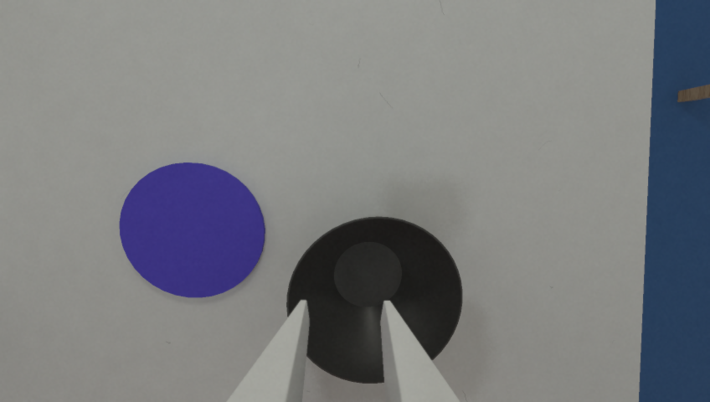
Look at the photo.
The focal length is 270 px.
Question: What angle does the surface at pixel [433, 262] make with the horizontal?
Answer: 59°

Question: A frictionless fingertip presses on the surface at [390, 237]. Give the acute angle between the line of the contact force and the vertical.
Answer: 54°

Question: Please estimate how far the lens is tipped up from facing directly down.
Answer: 9°

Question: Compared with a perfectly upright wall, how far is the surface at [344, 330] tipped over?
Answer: 35°

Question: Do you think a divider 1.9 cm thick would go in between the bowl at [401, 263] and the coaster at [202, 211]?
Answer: yep

